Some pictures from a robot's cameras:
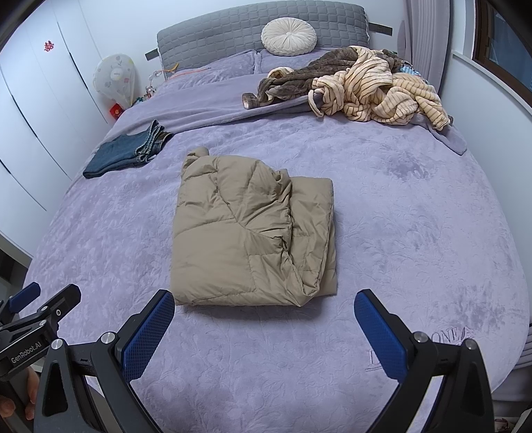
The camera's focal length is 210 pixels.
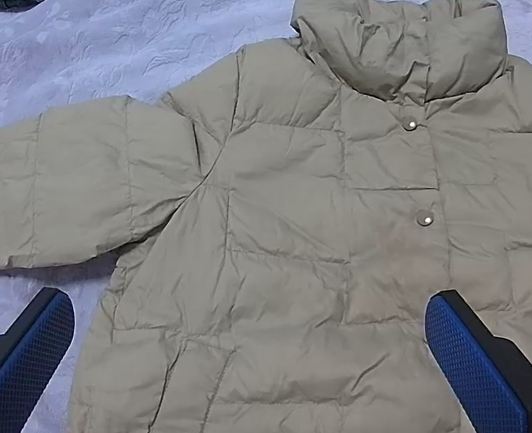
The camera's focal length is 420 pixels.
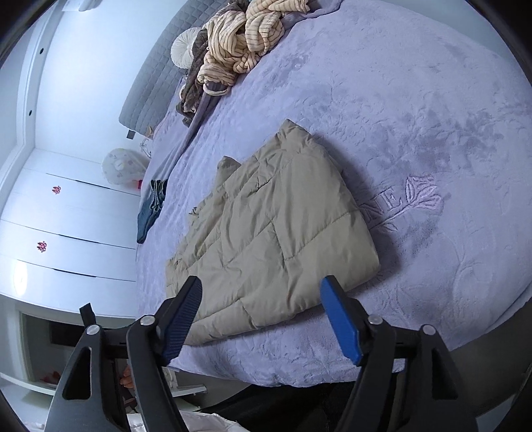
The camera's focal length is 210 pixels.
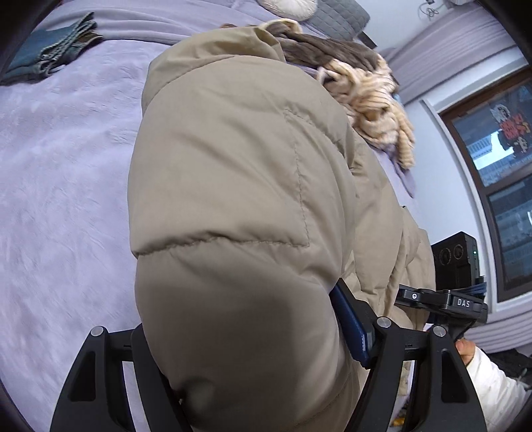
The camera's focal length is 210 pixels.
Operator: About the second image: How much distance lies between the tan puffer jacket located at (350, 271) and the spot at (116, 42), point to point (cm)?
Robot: 38.2
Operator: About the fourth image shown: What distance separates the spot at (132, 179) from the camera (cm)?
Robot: 7.5
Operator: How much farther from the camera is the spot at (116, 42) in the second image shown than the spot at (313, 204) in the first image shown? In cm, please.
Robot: 10.3
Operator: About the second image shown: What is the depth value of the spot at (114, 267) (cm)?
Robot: 35.9
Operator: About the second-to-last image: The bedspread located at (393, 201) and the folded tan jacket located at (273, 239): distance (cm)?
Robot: 14.2
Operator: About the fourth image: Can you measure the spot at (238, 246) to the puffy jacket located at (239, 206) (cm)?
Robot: 1.3
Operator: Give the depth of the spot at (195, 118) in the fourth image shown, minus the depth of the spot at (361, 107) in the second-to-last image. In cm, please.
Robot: -18.1
